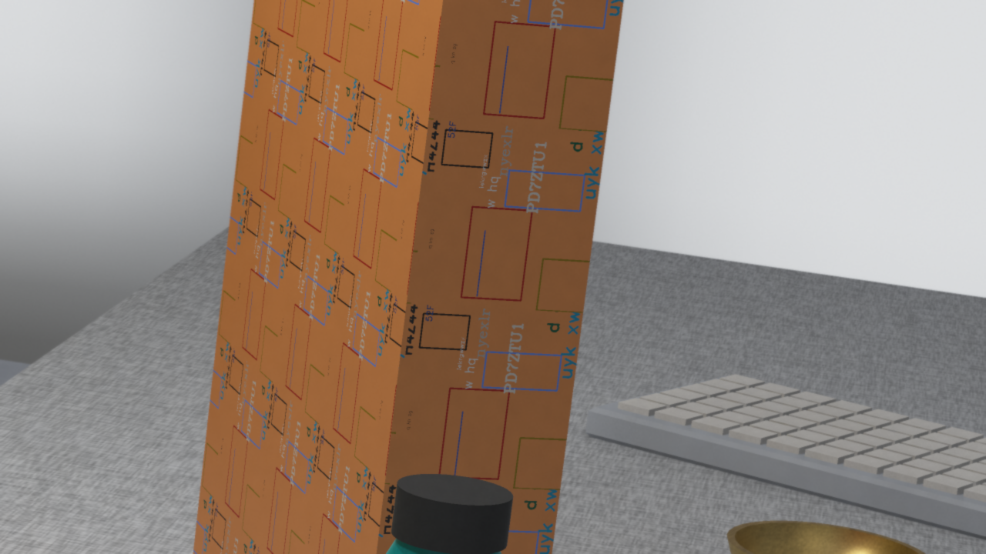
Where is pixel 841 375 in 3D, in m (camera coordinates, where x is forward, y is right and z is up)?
(1.739, 0.178, -0.050)

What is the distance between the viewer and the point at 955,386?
1745 mm

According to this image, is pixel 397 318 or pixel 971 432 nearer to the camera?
pixel 397 318

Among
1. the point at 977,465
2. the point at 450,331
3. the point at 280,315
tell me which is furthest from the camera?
the point at 977,465

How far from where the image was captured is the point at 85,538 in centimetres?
126.3

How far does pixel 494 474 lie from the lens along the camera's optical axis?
1002 mm

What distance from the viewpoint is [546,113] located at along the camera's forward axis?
983 millimetres

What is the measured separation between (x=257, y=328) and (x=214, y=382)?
0.175 feet

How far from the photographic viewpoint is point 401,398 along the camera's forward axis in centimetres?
98.7

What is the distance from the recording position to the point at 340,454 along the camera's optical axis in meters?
1.033

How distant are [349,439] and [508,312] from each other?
2.73 inches

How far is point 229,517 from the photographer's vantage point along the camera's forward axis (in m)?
1.144

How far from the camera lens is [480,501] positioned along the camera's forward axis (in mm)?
863

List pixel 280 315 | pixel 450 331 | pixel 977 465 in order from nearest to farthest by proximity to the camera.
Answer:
pixel 450 331, pixel 280 315, pixel 977 465

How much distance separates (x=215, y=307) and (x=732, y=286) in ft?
1.202

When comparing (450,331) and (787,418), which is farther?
(787,418)

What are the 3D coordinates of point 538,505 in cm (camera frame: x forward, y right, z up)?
(100.8, 1.4, -6.8)

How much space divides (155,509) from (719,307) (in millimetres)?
628

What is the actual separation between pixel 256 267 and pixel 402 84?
15.3 centimetres

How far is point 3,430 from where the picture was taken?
1.409 metres

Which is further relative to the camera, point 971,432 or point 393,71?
point 971,432

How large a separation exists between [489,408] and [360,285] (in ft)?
0.194

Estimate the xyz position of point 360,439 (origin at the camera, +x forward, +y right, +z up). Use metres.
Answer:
(1.014, -0.039, -0.049)
